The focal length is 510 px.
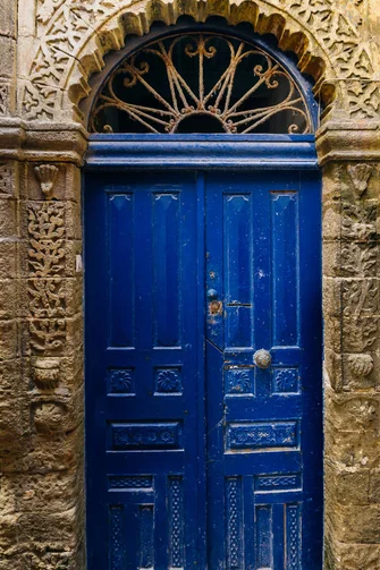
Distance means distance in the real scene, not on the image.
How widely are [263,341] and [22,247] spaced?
1.61 m

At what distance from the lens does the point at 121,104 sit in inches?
130

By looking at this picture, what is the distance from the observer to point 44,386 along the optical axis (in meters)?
3.02

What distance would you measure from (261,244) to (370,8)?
1553mm

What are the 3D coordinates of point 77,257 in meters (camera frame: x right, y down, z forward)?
(-0.68, -0.17, 3.12)

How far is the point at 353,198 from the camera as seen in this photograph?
307 cm

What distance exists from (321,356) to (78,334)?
1560 mm

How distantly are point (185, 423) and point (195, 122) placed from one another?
2853 millimetres

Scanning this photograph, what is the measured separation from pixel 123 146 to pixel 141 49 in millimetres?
657

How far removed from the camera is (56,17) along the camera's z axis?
10.0 ft

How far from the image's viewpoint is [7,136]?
290cm

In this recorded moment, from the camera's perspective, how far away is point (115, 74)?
3.31 meters

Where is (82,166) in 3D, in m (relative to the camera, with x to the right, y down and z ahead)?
(-0.67, -0.74, 3.20)

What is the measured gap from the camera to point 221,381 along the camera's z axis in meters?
3.30

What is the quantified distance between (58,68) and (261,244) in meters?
1.62

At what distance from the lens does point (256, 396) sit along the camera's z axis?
3.29 m

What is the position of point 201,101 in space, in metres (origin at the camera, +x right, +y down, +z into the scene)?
(0.07, -1.18, 3.29)

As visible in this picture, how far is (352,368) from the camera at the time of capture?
303 cm
